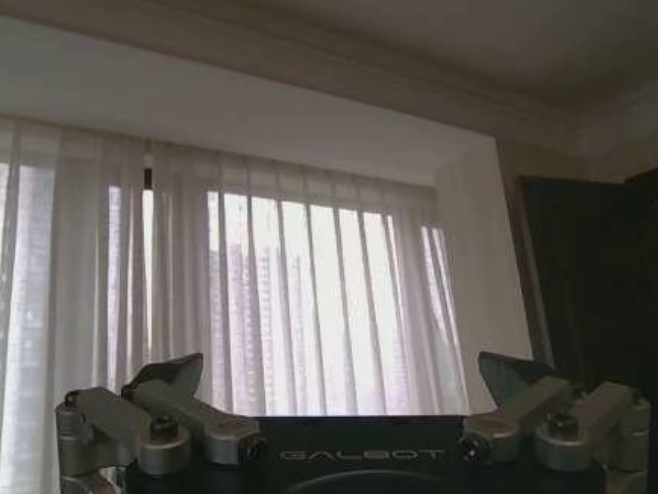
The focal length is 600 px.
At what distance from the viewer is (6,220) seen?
2286 millimetres

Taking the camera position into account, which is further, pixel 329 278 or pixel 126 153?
pixel 329 278

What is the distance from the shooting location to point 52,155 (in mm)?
2450

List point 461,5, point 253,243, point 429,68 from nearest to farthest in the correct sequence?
point 461,5 → point 429,68 → point 253,243

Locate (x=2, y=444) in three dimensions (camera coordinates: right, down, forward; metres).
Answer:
(-1.160, 0.703, 2.101)

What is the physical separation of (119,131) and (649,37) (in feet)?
7.263

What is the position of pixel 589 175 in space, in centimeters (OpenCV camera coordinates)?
(131.2, -36.7, 303.3)

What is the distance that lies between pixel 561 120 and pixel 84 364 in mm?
2476

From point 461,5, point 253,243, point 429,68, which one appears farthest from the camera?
point 253,243

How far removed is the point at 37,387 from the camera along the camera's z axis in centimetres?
220.9

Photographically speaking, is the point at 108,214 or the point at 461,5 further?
the point at 108,214

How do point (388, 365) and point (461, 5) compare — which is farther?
point (388, 365)

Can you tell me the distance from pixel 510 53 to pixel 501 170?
0.499m

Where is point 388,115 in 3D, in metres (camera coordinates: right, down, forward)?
(0.242, -0.534, 2.414)

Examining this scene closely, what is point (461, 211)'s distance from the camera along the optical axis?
2842 millimetres

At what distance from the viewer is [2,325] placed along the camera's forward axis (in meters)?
2.191

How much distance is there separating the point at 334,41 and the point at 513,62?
83.9cm

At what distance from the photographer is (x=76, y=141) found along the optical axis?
2.520 m

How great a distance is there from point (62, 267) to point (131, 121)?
2.121 ft

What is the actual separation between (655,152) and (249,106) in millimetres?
1878

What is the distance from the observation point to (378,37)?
2.308 metres

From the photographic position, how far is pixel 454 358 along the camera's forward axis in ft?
11.213

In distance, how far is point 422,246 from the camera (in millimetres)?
3524
